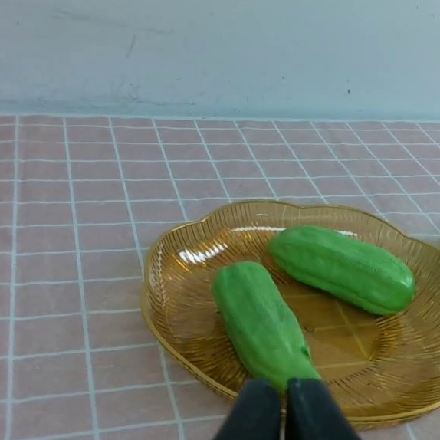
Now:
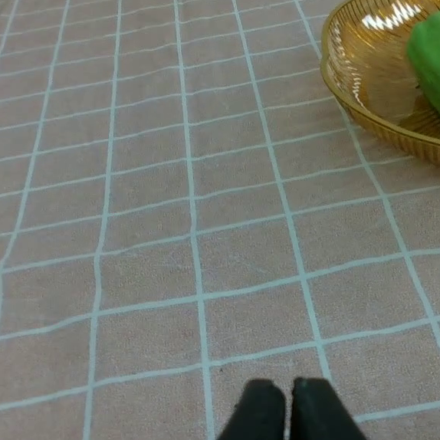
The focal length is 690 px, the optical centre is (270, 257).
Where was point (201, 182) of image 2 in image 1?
[20, 384]
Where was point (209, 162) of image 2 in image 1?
[30, 362]
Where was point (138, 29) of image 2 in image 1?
out of view
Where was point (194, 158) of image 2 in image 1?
[16, 356]
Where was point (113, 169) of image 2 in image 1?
out of view
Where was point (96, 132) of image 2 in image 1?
out of view
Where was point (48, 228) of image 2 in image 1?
out of view
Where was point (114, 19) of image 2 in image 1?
out of view
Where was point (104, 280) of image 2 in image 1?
out of view
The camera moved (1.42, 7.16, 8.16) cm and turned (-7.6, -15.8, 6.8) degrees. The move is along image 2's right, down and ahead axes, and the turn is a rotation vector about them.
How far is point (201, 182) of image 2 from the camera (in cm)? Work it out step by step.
Match in image 1: (20, 384)
Lens distortion: small
Corrected for the turn = (20, 384) rotated by (7.6, 15.8, -6.8) degrees = (233, 302)
Shift in y = 302 - 182 = 120 px
Pixels from centre = 302 - 257 = 45 px
Depth = (focal length × move down - pixels from centre × move ahead) / shift = (690 × 7.16 - 45 × 8.16) / 120 = (4940.4 - 367.2) / 120 = 4573.2 / 120 = 38.1 cm
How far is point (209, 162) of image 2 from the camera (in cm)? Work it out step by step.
Match in image 1: (30, 362)
Lens distortion: small
Corrected for the turn = (30, 362) rotated by (7.6, 15.8, -6.8) degrees = (238, 281)
Shift in y = 281 - 162 = 119 px
Pixels from centre = 281 - 257 = 24 px
Depth = (focal length × move down - pixels from centre × move ahead) / shift = (690 × 7.16 - 24 × 8.16) / 119 = (4940.4 - 195.84) / 119 = 4744.56 / 119 = 39.9 cm
